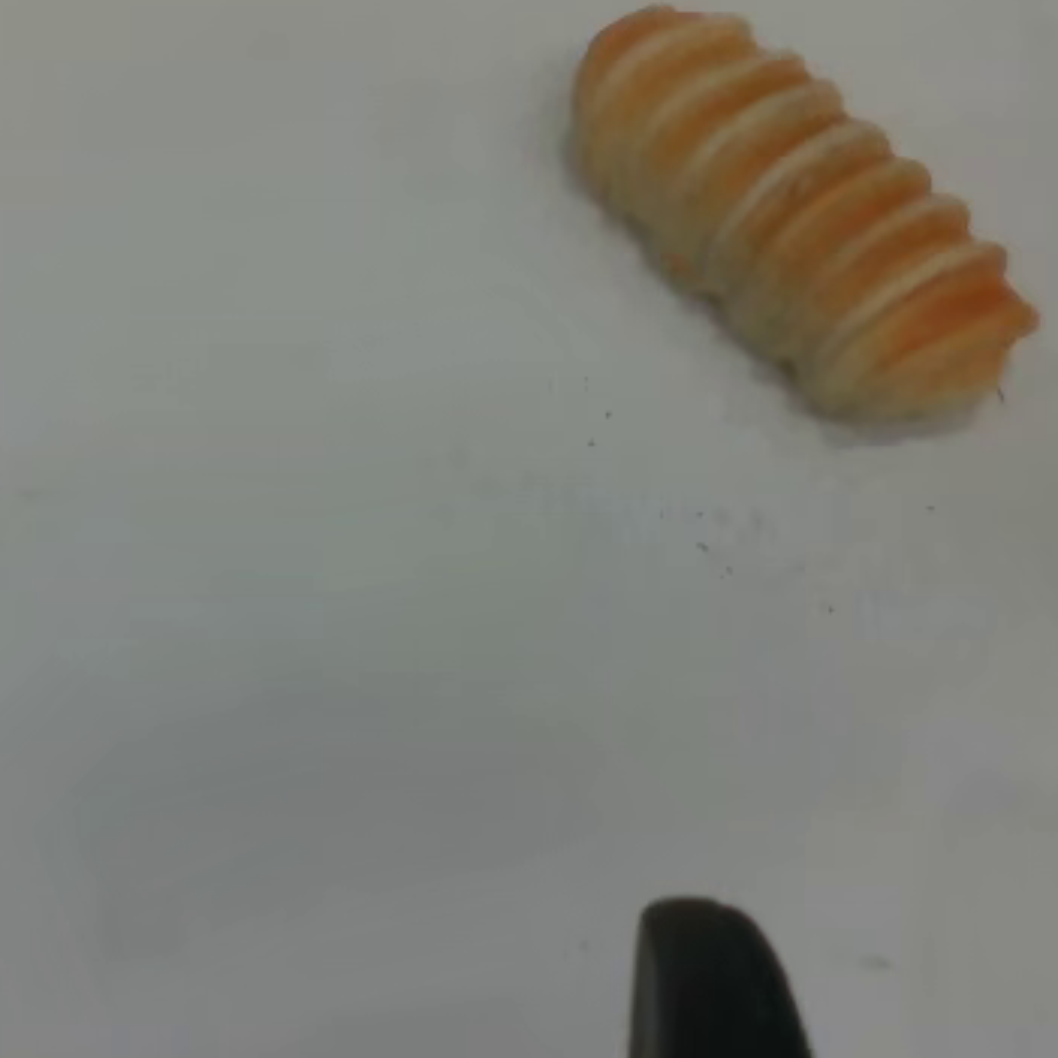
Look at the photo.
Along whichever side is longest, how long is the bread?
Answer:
At its longest, the bread measures roughly 14.6 cm.
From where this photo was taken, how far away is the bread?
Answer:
The depth of the bread is 47.3 cm.
